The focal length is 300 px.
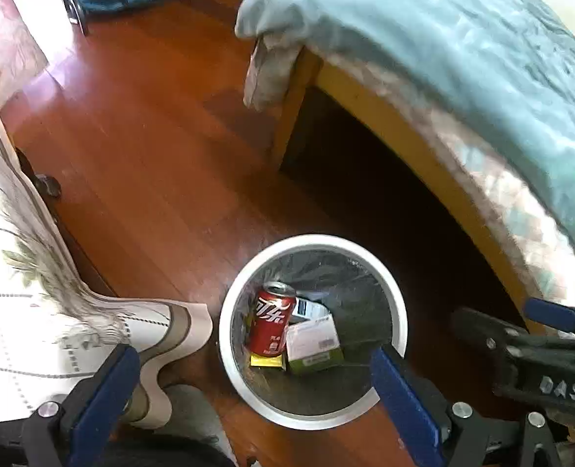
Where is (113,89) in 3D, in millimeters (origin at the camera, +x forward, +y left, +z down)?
(743, 522, -469)

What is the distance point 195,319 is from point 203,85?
0.738 m

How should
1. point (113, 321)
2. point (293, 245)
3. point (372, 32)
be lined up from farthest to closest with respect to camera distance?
point (293, 245)
point (372, 32)
point (113, 321)

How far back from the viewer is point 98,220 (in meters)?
0.613

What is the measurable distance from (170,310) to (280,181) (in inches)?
19.36

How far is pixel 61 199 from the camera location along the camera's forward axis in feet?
1.992

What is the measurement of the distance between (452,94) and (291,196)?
51.2cm

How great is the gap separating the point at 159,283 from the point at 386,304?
1.513 ft

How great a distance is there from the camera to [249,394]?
315mm

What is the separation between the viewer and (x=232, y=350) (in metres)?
0.333

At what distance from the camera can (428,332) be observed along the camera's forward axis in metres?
0.680

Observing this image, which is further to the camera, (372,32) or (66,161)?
(66,161)

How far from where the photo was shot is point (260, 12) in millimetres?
301

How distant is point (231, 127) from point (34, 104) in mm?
716

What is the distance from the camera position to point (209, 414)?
483mm

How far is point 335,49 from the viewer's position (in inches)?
11.20

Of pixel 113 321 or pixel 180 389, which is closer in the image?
pixel 113 321

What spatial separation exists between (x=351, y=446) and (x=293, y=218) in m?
0.565

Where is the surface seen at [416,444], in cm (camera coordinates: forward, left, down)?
(6.8, -4.1, 6.2)

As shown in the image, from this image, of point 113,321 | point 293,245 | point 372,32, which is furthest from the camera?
point 293,245

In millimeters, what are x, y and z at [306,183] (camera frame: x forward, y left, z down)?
(744, -49, -125)

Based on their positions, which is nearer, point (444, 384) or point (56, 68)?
point (444, 384)

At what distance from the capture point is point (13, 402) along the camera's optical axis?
12.5 centimetres
